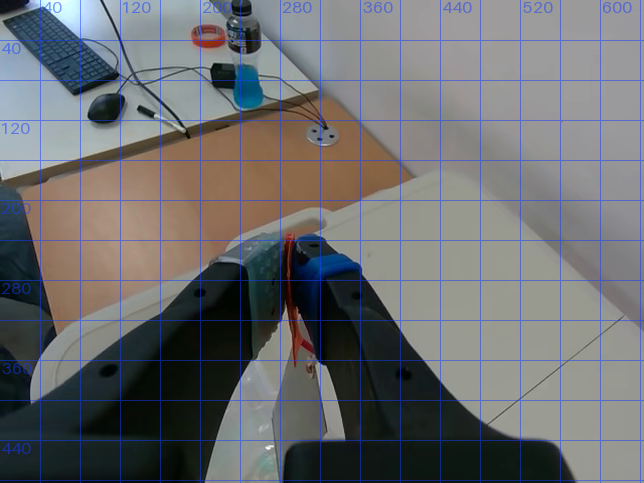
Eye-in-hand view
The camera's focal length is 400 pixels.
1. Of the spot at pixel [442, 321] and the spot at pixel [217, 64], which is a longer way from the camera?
The spot at pixel [217, 64].
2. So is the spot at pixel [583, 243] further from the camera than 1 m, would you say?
No.
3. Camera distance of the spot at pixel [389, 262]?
0.440 m.
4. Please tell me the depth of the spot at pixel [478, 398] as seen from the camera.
0.358 m.
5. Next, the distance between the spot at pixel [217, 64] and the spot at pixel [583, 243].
0.840 m.
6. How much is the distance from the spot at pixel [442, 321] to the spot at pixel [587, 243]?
0.323 m.
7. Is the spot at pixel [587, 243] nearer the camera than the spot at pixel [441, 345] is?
No.
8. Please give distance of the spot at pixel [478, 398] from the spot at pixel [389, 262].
0.162 m.
